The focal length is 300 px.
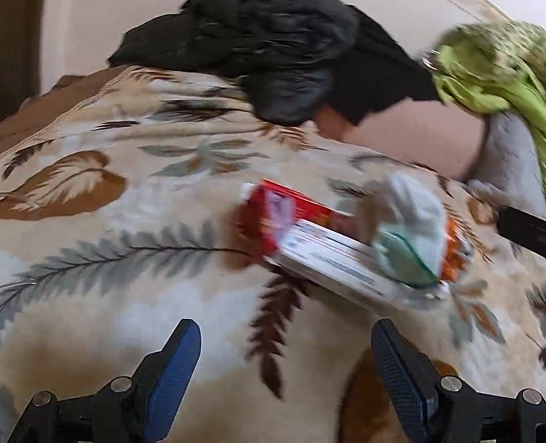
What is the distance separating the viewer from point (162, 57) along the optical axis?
0.530 m

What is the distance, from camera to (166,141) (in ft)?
1.276

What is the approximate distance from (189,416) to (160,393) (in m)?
0.099

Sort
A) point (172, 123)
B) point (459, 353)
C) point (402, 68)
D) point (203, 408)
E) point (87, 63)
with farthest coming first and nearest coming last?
1. point (87, 63)
2. point (402, 68)
3. point (172, 123)
4. point (459, 353)
5. point (203, 408)

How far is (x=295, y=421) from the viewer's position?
0.157 m

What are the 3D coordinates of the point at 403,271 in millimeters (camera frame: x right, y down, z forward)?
(103, 39, 219)

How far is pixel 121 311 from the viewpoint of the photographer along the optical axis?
187mm

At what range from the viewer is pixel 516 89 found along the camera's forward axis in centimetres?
56.0

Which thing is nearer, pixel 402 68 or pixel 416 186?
pixel 416 186

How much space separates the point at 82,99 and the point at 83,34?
0.560 meters

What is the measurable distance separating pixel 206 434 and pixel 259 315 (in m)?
0.102

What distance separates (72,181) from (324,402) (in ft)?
1.038

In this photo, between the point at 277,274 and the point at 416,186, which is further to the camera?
the point at 277,274

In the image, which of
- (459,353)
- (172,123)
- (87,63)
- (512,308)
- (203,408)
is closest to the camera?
(203,408)

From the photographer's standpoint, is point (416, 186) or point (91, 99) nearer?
point (416, 186)

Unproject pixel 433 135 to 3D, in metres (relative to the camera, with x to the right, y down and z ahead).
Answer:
(0.389, -0.219, 0.638)

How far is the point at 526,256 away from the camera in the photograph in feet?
1.503

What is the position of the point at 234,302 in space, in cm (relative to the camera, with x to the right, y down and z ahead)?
(-3.0, 6.2, 22.3)

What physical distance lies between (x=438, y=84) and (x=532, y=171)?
335mm

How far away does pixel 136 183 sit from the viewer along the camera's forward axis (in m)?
0.305

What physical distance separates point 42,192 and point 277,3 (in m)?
0.563

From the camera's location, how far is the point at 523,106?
55.6 centimetres

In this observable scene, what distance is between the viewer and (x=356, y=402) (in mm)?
175
